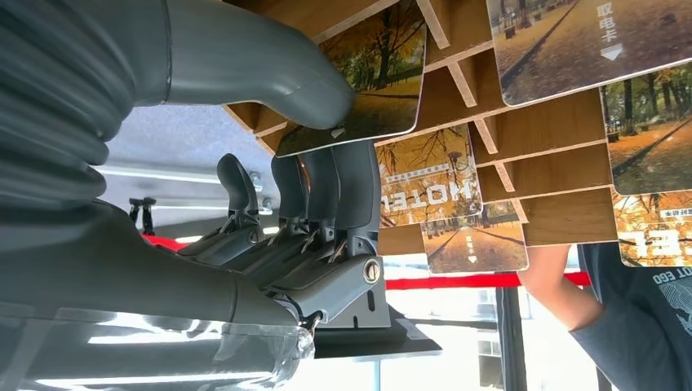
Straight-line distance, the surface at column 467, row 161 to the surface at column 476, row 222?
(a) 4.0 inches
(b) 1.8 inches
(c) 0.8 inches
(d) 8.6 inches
b
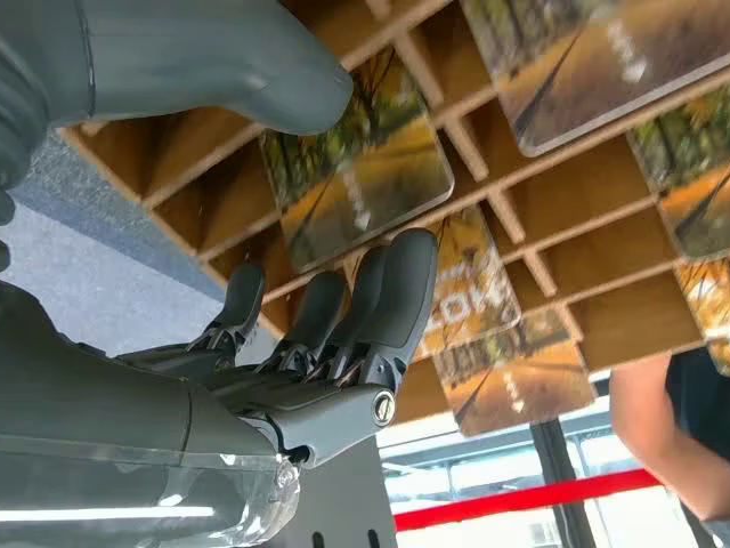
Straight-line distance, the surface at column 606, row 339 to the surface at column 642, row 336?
0.4 inches
